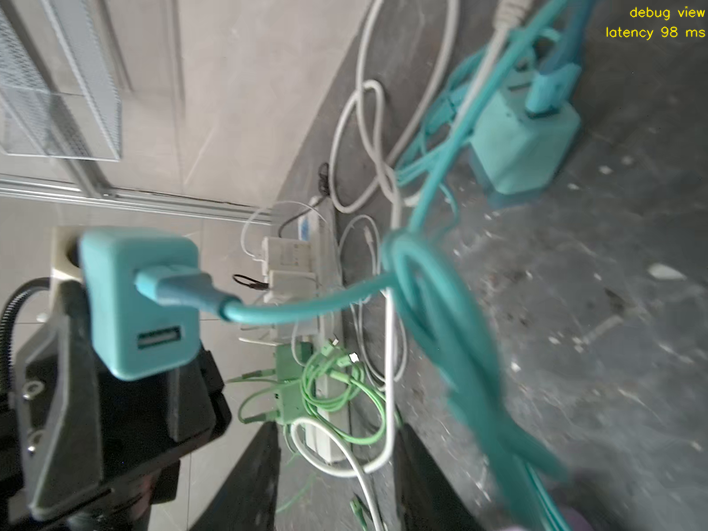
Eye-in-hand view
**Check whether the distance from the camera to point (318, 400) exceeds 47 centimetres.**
nope

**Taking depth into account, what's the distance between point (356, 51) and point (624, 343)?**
38.8 centimetres

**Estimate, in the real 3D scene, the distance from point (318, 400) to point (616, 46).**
33.8 centimetres

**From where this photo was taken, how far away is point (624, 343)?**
13.1 centimetres

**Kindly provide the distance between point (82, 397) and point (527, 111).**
20.7 centimetres

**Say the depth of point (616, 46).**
13.8 centimetres

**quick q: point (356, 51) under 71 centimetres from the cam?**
yep

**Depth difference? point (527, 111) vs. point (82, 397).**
3.5 centimetres

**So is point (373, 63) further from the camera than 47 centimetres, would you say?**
nope

